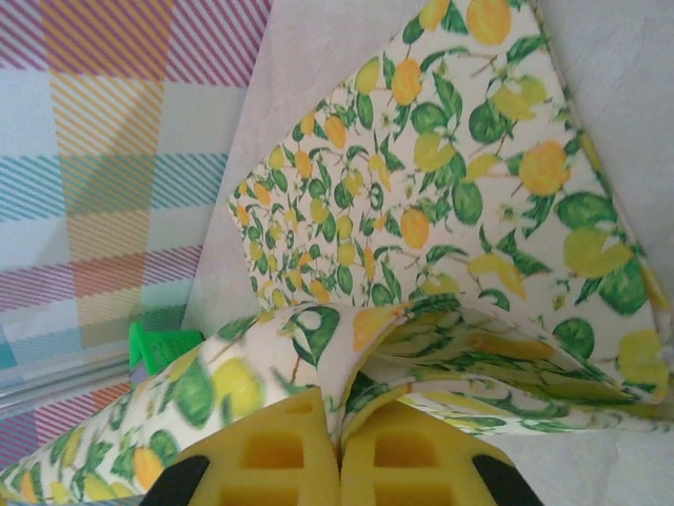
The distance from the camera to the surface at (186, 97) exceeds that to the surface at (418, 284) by thirteen centimetres.
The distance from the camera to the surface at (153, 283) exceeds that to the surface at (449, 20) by forty-one centimetres.
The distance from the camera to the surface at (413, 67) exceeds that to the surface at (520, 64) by five centimetres.
